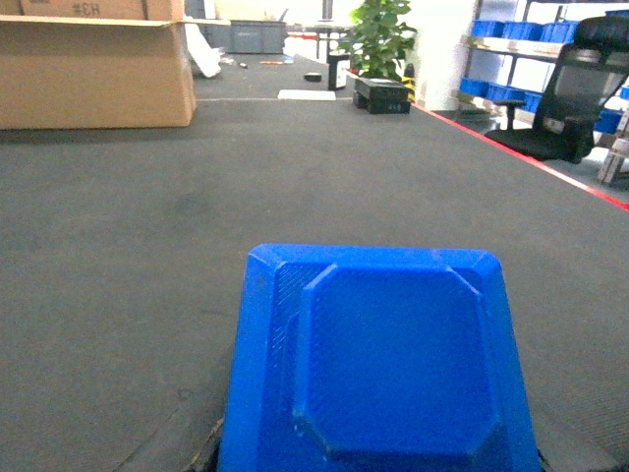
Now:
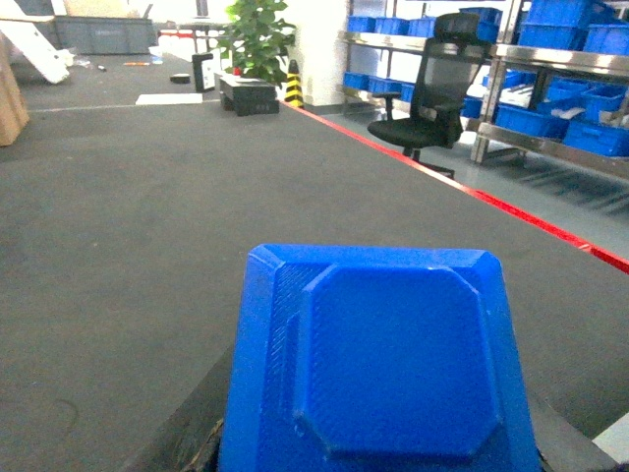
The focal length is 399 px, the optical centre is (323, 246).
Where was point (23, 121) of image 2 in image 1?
[193, 107]
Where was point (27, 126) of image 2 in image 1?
[195, 112]
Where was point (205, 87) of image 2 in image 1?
[337, 85]
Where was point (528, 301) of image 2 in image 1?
out of view
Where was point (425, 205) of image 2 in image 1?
[568, 211]
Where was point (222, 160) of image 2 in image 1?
[363, 152]
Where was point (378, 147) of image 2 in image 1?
[514, 153]
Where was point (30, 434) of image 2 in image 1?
hidden
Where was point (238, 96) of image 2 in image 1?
[373, 96]
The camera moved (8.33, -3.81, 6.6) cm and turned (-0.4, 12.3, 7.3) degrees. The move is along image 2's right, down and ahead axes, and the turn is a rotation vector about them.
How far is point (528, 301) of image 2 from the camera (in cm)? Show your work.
Same point in image 1: out of view, so can't triangulate
Depth by eye ~ 47.2 cm
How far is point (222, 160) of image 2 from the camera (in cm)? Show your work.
Same point in image 1: (363, 152)
Lens distortion: small
Corrected for the turn = (363, 152) rotated by (0.4, -12.3, -7.3) degrees = (265, 150)
Shift in x = 265 - 222 = 43 px
Pixels from centre = 265 - 323 = -58 px
Depth = (focal length * move right - pixels from centre * move ahead) / shift = (399 * 8.33 - (-58) * 6.6) / 43 = (3323.67 - (-382.8)) / 43 = 3706.47 / 43 = 86.2 cm
